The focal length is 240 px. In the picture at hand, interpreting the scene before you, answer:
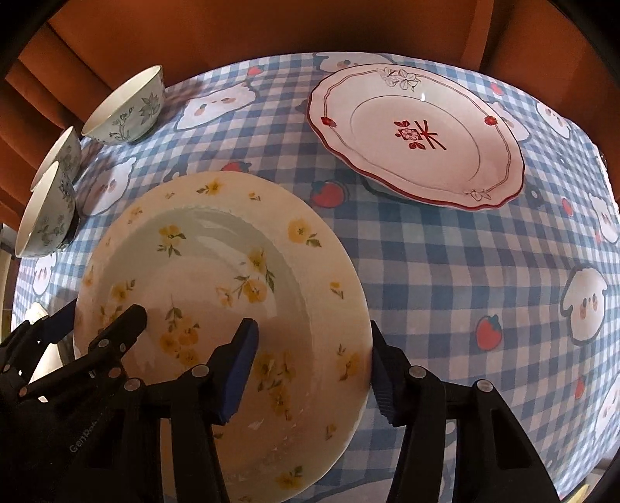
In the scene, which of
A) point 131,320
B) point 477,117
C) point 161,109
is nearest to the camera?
point 131,320

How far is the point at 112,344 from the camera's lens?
94mm

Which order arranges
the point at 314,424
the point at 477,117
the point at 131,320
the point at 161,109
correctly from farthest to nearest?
1. the point at 161,109
2. the point at 477,117
3. the point at 131,320
4. the point at 314,424

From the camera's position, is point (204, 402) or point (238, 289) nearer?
point (204, 402)

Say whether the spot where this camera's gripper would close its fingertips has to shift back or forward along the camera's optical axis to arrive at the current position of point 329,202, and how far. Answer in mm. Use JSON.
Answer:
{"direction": "forward", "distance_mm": 26}

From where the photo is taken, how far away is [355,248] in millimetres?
143

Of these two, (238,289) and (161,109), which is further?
(161,109)

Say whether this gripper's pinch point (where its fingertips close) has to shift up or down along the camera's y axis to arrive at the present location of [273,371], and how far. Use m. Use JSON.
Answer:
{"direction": "down", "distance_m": 0.019}

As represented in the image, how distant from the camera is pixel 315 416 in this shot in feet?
0.293

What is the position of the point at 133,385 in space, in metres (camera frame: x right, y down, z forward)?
(-0.063, 0.043, 0.060)

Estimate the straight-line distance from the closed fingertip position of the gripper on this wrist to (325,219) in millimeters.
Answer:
70

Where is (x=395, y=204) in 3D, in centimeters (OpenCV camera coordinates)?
(5.9, -4.1, 15.0)

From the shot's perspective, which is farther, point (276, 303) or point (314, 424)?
point (276, 303)

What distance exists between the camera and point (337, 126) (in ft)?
0.473

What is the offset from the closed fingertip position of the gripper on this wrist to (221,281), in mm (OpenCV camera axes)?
(-53, -27, 7)

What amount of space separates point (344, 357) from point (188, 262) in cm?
11.1

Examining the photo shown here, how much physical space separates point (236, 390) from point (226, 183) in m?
0.108

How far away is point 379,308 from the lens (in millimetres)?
131

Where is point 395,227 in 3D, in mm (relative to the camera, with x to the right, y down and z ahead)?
(56, -24, 145)

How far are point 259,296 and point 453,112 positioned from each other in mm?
232

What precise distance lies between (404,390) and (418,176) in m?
0.145

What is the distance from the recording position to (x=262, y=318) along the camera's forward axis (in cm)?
12.5

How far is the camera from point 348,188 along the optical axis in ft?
0.517

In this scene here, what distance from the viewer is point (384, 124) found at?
0.546ft

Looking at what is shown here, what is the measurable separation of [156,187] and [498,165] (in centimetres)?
25.2

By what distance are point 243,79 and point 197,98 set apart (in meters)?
0.065

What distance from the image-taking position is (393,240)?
0.142 metres
